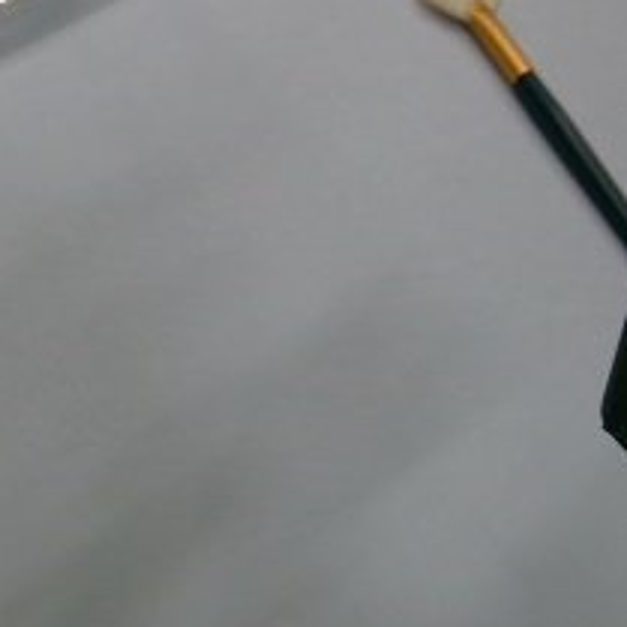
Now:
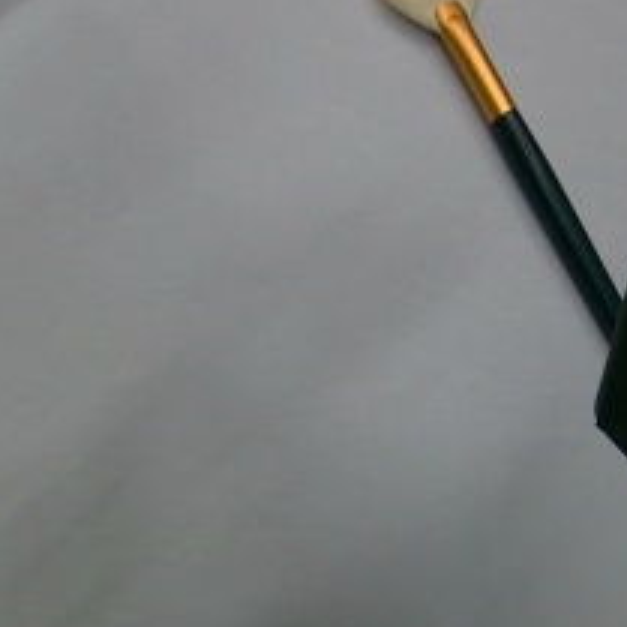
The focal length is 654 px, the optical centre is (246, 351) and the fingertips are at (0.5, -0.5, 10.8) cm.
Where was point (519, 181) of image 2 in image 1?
[541, 129]
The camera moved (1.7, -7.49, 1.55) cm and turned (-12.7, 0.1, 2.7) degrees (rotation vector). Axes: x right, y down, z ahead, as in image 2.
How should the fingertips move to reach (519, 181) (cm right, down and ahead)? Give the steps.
In image 1: (541, 129)
Lens distortion: small
With the camera's turn undone = (541, 129) rotated by (12.7, -0.1, -2.7) degrees = (557, -65)
Parallax in y = -65 - 181 = -246 px
Pixels from centre = -65 - 351 = -416 px
Depth = (focal length · move down - pixels from centre · move ahead) / parallax = (654 · (-7.49) - (-416) · 1.55) / (-246) = (-4898.46 - (-644.8)) / (-246) = -4253.66 / (-246) = 17.3 cm
Right of the camera = (x - centre x) · depth / focal length = (519 - 246) · 17.3 / 654 = 7.2 cm
Down from the camera = (y - centre y) · depth / focal length = (181 - 351) · 17.3 / 654 = -4.5 cm
Offset = (right, down, depth) - fingertips = (7.2, -4.5, 17.3) - (0.5, -0.5, 10.8) = (6.7, -4.0, 6.5) cm
Would the fingertips close on that exact spot? no
